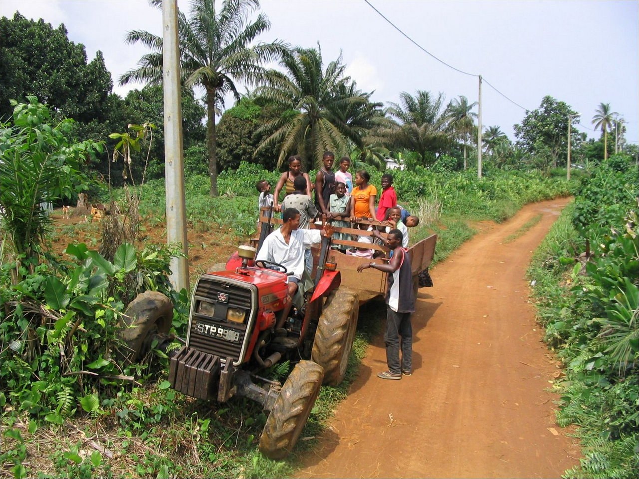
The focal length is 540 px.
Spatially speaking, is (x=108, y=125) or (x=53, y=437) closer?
(x=53, y=437)

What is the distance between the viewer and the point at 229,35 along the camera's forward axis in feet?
70.9

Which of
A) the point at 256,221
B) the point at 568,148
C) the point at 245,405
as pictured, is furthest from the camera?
the point at 568,148

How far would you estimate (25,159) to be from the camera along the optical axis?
4.96 m

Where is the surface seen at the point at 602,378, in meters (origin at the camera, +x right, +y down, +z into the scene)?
(2.93, 1.45, 5.61)

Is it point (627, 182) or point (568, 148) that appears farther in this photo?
point (568, 148)

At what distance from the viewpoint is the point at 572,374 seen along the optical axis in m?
6.41

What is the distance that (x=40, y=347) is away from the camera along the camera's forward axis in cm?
482

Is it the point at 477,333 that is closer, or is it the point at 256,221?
the point at 477,333

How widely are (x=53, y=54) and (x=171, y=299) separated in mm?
21512

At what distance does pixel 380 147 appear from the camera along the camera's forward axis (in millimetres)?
36125

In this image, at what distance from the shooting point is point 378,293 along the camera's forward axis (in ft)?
23.3

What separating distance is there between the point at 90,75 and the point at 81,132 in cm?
271

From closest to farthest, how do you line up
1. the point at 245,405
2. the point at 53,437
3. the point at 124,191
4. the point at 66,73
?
the point at 53,437
the point at 245,405
the point at 124,191
the point at 66,73

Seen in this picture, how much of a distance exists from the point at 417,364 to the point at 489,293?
416 cm

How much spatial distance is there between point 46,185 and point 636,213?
931 centimetres

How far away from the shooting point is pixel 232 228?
13969mm

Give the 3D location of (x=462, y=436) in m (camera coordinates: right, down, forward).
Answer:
(1.42, 1.95, 5.37)

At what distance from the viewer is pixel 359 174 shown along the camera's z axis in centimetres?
836

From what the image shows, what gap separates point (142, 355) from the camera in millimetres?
5160

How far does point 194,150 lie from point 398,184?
13849mm

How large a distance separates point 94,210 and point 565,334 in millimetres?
7404

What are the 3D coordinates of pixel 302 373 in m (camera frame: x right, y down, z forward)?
(-0.15, 1.15, 4.66)
